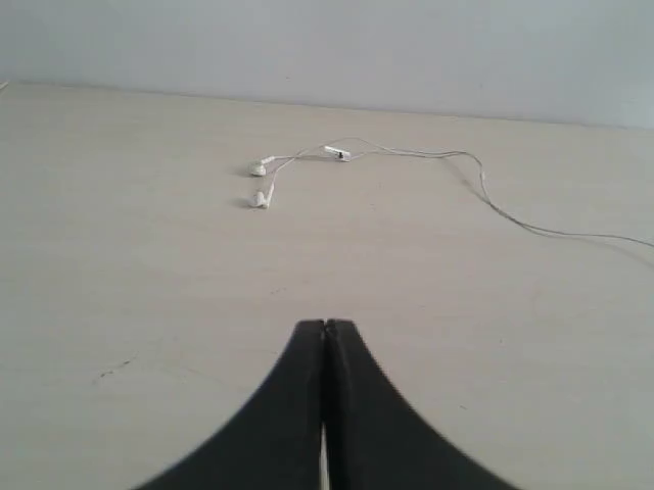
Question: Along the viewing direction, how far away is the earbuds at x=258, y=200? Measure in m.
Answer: roughly 0.47 m

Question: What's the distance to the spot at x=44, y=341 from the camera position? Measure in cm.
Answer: roughly 33 cm

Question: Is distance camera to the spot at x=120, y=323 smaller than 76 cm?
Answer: yes

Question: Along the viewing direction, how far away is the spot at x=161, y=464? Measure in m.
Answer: roughly 0.27 m

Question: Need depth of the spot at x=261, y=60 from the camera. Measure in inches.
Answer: roughly 24 in

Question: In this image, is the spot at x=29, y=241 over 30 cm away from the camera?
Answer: yes

